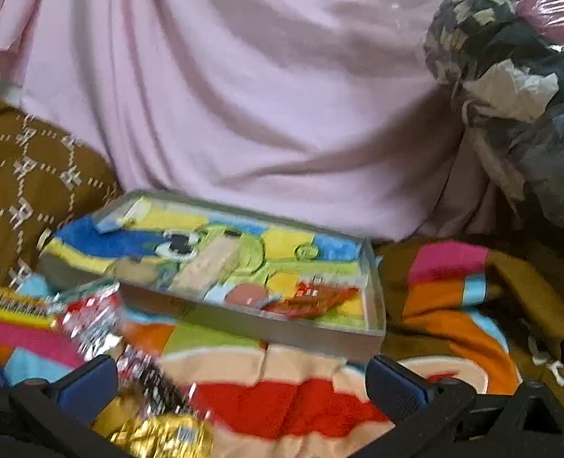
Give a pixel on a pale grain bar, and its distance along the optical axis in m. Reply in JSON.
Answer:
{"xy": [208, 268], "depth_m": 0.394}

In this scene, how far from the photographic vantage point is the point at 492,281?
36.7 centimetres

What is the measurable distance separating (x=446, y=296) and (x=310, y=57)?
424mm

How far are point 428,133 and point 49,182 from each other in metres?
0.579

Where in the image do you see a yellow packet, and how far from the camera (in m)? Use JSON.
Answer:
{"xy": [17, 307], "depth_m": 0.315}

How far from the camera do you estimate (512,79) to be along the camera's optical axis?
34.6cm

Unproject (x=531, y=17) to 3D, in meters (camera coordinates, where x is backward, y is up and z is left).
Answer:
(-0.309, 0.232, -0.273)

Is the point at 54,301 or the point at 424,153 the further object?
the point at 424,153

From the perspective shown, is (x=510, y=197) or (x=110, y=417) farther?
(x=510, y=197)

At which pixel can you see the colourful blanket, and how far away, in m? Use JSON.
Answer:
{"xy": [291, 404], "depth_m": 0.297}

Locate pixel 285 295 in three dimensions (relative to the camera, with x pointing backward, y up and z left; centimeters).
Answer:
(-42.5, -7.3, -0.4)

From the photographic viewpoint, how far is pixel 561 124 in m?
0.321

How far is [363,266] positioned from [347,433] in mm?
269

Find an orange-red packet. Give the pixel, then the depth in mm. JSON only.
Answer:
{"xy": [307, 302], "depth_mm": 380}

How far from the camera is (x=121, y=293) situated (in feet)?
1.112

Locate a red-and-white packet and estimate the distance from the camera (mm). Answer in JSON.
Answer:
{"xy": [92, 315], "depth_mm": 294}

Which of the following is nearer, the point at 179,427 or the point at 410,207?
the point at 179,427

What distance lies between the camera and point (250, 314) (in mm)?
330

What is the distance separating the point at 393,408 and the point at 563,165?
36.5 cm

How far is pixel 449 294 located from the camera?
1.257 feet

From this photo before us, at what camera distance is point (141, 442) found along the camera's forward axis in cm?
23.2

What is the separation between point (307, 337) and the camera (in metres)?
0.334

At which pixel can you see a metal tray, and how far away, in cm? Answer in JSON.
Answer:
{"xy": [260, 325], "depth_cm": 33.4}
